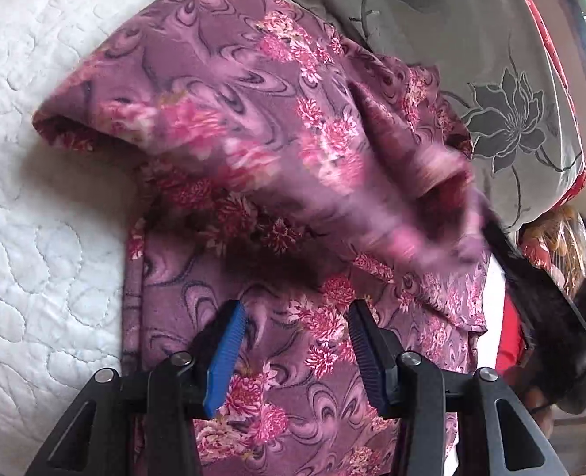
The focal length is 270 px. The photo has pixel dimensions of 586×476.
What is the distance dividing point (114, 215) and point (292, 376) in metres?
0.115

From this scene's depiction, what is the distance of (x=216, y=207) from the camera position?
120mm

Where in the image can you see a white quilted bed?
[22, 212]

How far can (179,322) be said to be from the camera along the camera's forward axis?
0.332ft

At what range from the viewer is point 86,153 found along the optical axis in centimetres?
8.9

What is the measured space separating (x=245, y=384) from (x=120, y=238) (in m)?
0.085

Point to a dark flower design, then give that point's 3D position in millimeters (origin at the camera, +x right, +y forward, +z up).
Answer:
(487,93), at (249, 247, 187)

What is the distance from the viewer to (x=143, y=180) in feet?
0.344

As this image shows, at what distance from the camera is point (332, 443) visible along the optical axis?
0.142 meters

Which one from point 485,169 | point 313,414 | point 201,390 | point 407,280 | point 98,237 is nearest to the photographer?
point 201,390

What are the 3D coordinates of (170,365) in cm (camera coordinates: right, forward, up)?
(-3.8, 7.2, -3.9)

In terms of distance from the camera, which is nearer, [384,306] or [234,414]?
[234,414]

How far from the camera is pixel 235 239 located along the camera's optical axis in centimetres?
12.4

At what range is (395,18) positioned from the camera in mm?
201

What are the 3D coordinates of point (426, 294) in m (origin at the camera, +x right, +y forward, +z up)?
(0.110, 0.204, -0.047)

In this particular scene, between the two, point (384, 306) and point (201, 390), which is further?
point (384, 306)

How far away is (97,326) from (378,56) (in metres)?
0.297

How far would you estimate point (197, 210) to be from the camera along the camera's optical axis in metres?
0.116

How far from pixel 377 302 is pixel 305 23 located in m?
0.201
